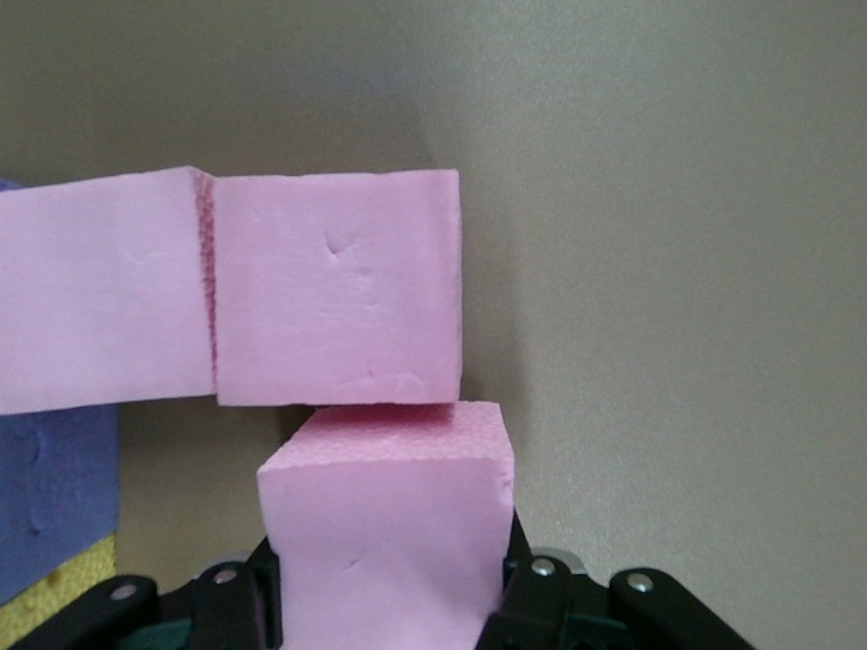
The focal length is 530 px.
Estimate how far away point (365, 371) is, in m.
0.132
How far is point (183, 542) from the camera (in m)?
0.199
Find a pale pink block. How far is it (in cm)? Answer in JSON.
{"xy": [386, 500], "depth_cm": 11.9}
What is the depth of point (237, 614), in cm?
9.6
